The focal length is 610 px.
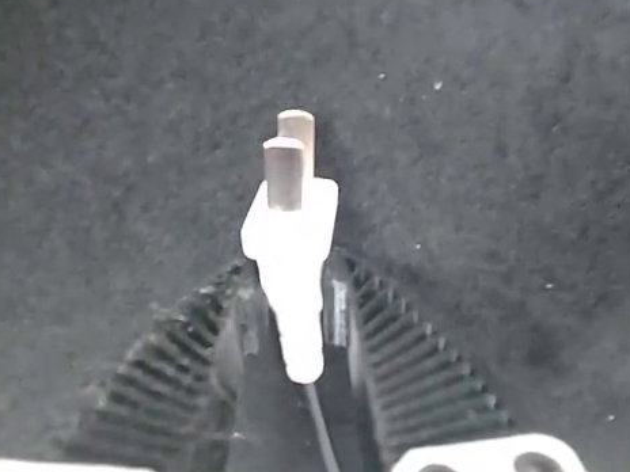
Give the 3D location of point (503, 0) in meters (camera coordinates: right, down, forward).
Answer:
(0.033, -0.042, 0.106)

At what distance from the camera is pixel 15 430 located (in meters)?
0.13

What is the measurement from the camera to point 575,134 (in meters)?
0.12

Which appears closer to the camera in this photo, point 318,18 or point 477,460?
point 477,460

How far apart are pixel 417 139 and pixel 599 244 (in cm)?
4.5

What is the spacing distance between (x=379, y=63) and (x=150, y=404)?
0.221 feet

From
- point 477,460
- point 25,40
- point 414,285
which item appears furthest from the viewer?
point 414,285

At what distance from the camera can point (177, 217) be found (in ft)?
0.38

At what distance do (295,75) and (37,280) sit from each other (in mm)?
62

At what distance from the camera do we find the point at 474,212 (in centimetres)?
12.0

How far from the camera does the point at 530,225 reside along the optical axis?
0.12m

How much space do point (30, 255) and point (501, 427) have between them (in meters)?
0.09

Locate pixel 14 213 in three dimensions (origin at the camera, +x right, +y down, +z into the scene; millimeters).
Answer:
(-54, -4, 113)

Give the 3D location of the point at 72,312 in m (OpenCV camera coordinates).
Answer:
(-0.046, 0.015, 0.121)

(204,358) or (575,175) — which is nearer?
(204,358)

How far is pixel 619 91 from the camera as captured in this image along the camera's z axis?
0.372 feet

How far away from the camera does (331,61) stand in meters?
0.11

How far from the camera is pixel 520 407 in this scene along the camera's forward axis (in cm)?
13.7

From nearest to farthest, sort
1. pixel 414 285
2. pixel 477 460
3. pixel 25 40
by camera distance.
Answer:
pixel 477 460
pixel 25 40
pixel 414 285

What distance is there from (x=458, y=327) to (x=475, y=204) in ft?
0.09

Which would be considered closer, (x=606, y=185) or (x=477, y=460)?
(x=477, y=460)

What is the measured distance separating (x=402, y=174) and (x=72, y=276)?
0.213ft

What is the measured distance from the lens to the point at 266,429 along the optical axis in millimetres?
134
